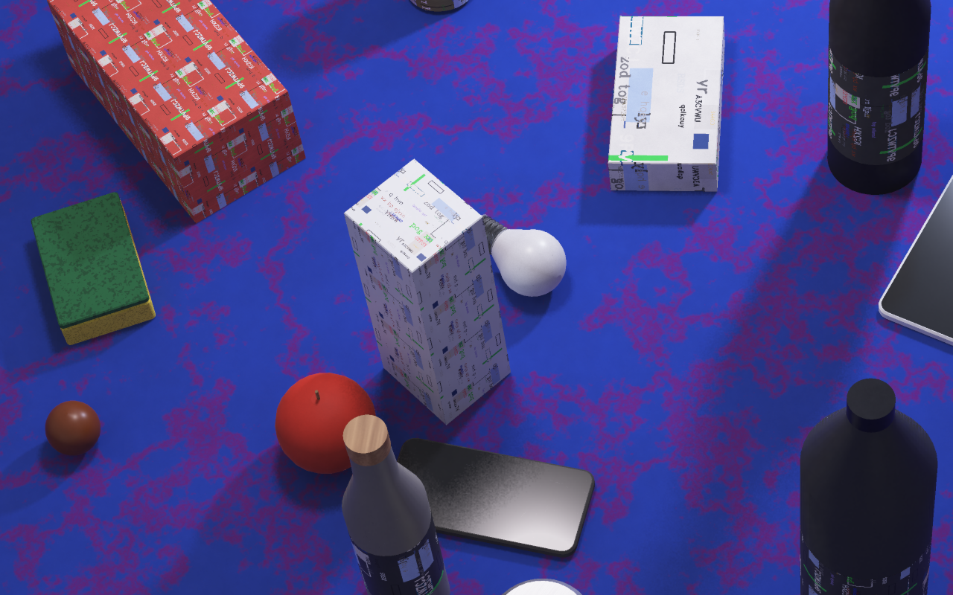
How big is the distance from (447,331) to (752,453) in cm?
25.2

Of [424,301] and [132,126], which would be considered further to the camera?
[132,126]

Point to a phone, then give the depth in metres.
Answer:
(501,496), 1.905 metres

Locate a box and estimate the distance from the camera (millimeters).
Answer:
(667, 104), 2059 millimeters

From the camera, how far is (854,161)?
6.581 ft

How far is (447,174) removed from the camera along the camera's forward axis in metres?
2.091

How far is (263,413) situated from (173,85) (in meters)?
0.287

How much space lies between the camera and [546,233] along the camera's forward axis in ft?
6.539

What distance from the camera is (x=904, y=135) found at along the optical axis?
6.488 ft

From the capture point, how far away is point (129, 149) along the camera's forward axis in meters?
2.143

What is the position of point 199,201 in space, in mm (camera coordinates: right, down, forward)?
(-227, -79, 2072)

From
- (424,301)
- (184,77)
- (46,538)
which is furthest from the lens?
(184,77)

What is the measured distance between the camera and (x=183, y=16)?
2.099 metres

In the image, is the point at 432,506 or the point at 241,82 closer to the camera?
the point at 432,506

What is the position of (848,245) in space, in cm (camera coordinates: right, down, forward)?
(29.5, -4.1, 200.8)

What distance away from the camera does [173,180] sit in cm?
207.0

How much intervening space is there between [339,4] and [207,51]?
0.578 ft

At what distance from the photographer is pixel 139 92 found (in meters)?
2.058

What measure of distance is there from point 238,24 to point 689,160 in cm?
44.0
